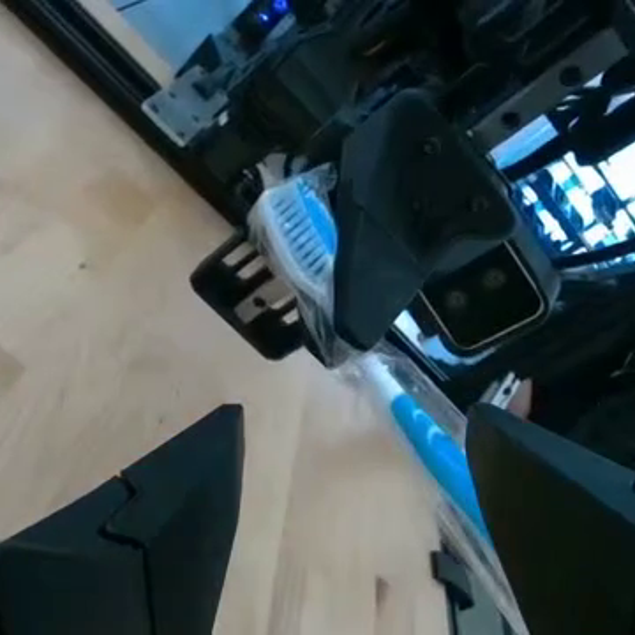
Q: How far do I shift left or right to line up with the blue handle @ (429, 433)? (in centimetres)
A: 2.0 cm to the right
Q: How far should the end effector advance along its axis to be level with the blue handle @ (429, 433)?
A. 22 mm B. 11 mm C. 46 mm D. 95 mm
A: A
